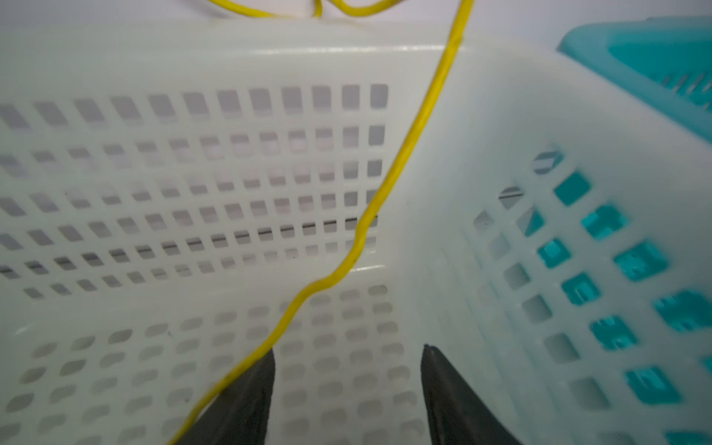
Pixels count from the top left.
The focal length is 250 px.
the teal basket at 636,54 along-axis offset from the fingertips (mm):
52
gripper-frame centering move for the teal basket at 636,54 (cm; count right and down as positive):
(11, -10)
